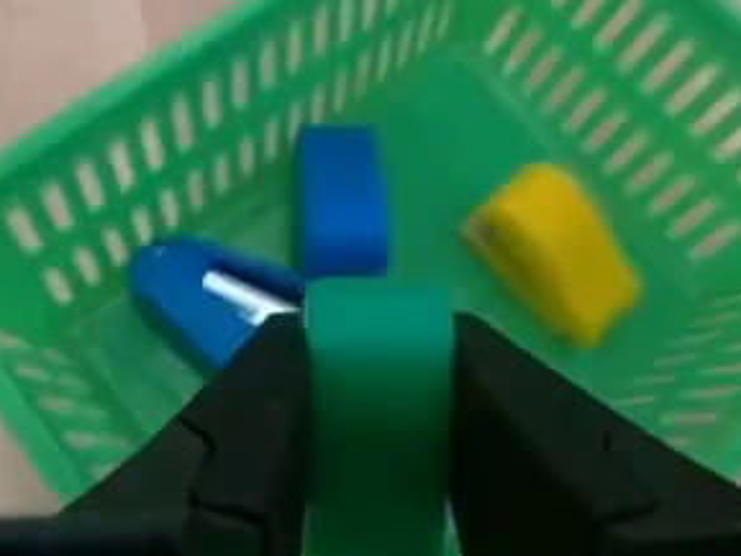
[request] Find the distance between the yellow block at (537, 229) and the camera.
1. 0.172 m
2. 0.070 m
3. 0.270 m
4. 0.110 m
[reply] 1. 0.172 m
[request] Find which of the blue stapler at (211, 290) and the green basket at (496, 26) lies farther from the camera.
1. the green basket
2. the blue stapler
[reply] 1. the green basket
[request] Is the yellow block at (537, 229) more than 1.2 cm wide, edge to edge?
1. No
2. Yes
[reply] 2. Yes
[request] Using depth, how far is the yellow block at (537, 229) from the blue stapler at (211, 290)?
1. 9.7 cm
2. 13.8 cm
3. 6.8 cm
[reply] 3. 6.8 cm
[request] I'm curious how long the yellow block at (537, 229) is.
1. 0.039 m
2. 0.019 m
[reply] 1. 0.039 m
